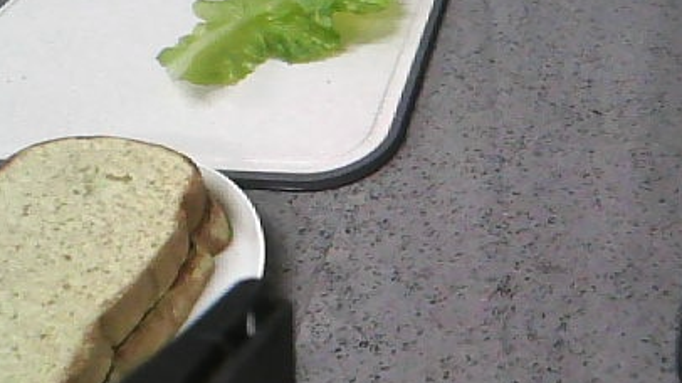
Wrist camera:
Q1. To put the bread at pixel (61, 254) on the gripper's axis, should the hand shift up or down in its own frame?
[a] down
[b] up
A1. [a]

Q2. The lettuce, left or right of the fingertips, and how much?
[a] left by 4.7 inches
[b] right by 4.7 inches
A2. [a]

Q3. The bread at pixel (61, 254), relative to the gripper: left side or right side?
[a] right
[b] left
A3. [b]

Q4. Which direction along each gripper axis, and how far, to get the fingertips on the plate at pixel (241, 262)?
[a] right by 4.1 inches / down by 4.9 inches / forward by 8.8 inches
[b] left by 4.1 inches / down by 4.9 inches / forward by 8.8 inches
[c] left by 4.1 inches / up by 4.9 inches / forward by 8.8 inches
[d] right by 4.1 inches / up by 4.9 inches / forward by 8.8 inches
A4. [b]

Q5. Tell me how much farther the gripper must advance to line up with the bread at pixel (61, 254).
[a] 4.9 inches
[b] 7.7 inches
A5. [b]

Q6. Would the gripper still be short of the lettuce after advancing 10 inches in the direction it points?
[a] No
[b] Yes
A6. [b]

